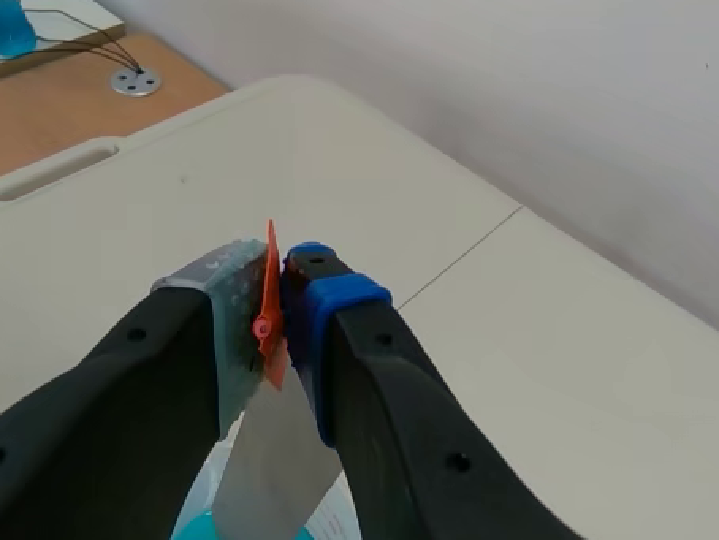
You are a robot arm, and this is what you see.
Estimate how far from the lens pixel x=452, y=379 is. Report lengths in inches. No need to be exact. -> 16 inches
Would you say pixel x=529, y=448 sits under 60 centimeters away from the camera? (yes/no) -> yes
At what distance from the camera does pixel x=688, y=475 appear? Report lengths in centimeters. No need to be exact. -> 39 centimeters
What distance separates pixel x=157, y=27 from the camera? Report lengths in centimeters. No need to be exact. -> 99 centimeters
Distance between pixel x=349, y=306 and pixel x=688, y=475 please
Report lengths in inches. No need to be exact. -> 15 inches
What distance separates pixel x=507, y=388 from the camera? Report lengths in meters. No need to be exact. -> 0.41 meters
